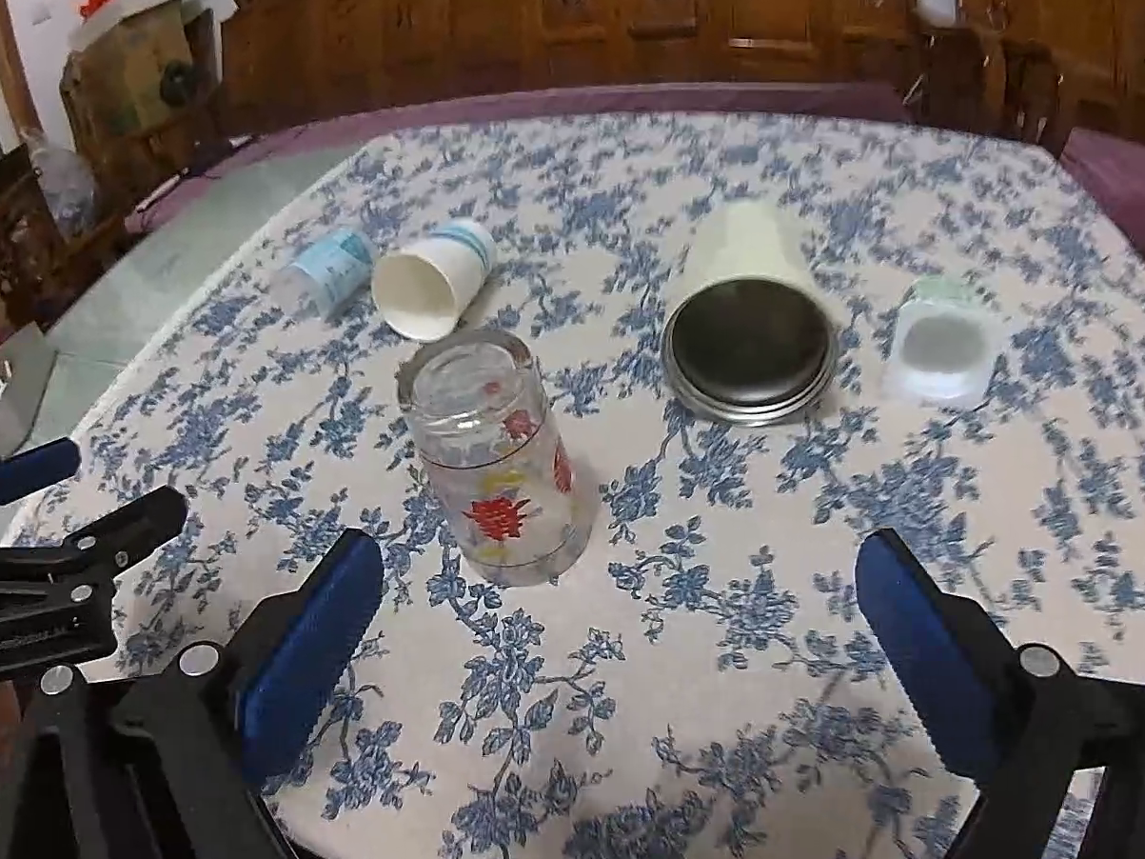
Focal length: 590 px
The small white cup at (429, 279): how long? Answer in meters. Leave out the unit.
0.096
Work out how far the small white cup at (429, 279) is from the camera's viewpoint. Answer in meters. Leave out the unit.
0.381
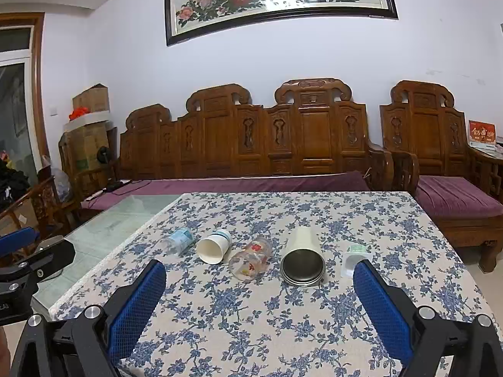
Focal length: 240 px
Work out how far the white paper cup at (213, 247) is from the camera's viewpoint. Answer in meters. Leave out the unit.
0.553
